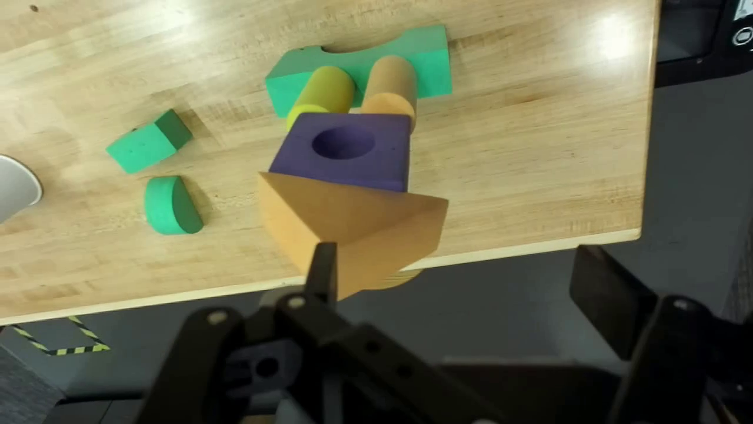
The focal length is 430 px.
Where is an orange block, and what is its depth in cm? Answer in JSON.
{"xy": [383, 224], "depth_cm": 20.5}
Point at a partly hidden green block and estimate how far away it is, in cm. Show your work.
Location: (153, 142)
Edges: (117, 162), (184, 124)
Apparent size = sqrt((184 - 117)^2 + (162 - 124)^2) = 77 px
True size: about 8.3 cm
Depth = focal length * true size / apparent size = 430 * 8.3 / 77 = 46.4 cm
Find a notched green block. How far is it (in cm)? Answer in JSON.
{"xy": [419, 46], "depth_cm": 34.6}
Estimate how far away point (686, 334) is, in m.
0.097
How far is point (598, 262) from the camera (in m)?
0.143
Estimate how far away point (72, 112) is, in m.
0.479
